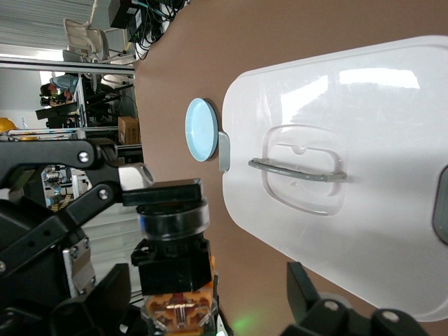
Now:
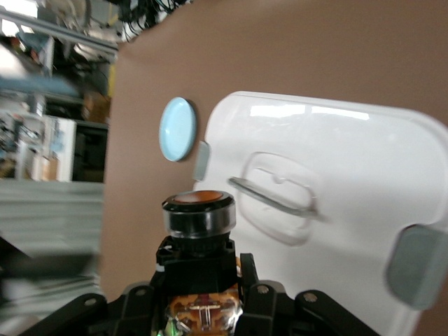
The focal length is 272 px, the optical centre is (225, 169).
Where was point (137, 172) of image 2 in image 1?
[174, 180]
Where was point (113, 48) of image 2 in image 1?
[130, 69]
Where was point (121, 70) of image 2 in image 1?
[141, 87]
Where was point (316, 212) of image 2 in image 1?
[344, 174]
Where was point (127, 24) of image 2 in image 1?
[137, 44]
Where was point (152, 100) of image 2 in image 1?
[173, 108]
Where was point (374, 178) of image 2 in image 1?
[399, 122]
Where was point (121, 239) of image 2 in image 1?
hidden
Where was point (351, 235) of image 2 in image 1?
[386, 190]
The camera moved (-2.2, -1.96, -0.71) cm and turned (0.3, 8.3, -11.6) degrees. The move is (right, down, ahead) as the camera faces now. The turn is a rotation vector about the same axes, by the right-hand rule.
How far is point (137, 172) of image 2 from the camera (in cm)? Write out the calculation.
Same point in image 1: (174, 180)
Lens distortion: small
With the camera's turn undone = (174, 180) rotated by (-0.3, -8.3, 11.6) degrees = (131, 167)
Disparity in x = 131 − 137 = -6 px, too small to triangulate
Estimated depth ≈ 103.7 cm
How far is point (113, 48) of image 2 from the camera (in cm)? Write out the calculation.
Same point in image 1: (130, 69)
Lens distortion: small
With the camera's turn undone = (130, 69) rotated by (-0.3, -8.3, 11.6) degrees = (108, 43)
Disparity in x = 108 − 113 = -5 px, too small to triangulate
Estimated depth ≈ 134.5 cm
